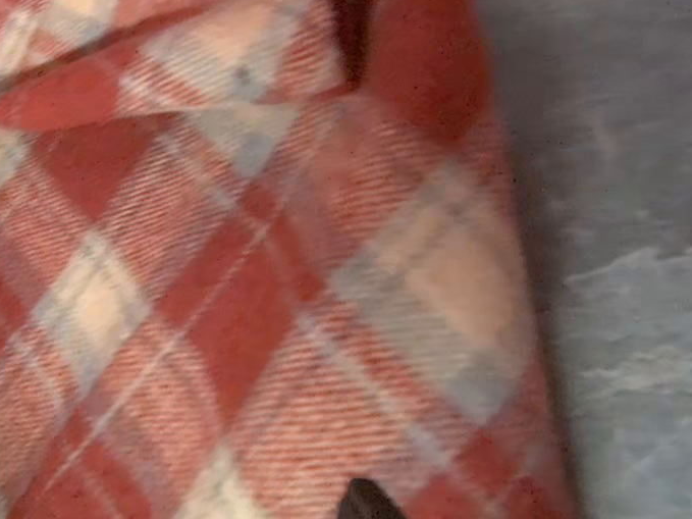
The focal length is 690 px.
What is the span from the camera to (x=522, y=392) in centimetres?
18.6

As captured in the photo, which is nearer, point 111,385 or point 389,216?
point 389,216

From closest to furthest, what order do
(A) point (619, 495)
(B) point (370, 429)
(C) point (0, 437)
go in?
(B) point (370, 429) < (A) point (619, 495) < (C) point (0, 437)

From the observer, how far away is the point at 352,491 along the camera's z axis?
10.0 centimetres

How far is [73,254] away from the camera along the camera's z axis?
0.797 ft

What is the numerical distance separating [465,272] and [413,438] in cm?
3.9

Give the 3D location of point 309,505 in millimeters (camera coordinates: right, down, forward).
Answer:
(-12, 55, 188)

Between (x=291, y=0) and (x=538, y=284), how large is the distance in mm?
97

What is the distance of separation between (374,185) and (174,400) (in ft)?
0.300

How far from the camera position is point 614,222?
209mm

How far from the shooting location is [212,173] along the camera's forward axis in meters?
0.227

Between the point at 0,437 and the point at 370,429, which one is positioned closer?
the point at 370,429

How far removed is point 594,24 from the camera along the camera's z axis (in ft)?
0.686

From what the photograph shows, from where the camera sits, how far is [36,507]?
230 millimetres

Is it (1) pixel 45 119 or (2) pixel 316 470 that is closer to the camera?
(2) pixel 316 470

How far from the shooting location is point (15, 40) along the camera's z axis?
254 millimetres

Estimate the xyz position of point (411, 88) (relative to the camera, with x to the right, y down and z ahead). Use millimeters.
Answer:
(15, -41, 187)

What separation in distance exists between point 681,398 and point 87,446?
0.163 meters

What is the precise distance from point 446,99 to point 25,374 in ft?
0.563

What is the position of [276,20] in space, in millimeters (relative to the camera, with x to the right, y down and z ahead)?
(-18, -62, 190)

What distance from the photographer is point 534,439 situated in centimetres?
18.7

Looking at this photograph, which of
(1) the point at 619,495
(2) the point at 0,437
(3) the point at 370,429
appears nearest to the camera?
(3) the point at 370,429

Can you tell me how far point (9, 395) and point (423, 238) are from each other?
16.2 cm
